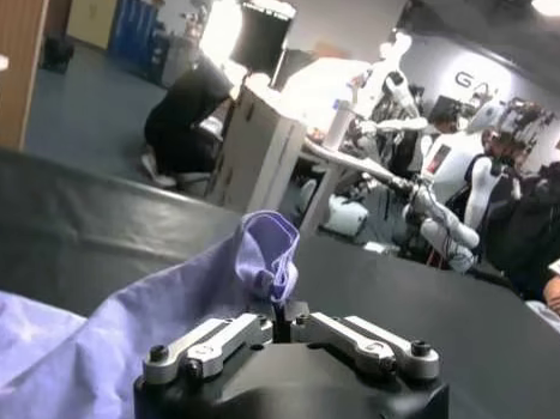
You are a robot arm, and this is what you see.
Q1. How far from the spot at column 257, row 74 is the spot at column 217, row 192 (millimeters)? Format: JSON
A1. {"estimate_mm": 755}

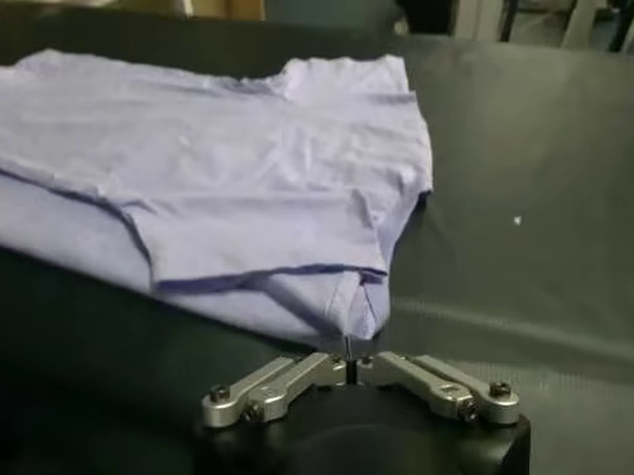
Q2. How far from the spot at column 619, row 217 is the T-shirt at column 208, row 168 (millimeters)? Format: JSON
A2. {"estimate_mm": 319}

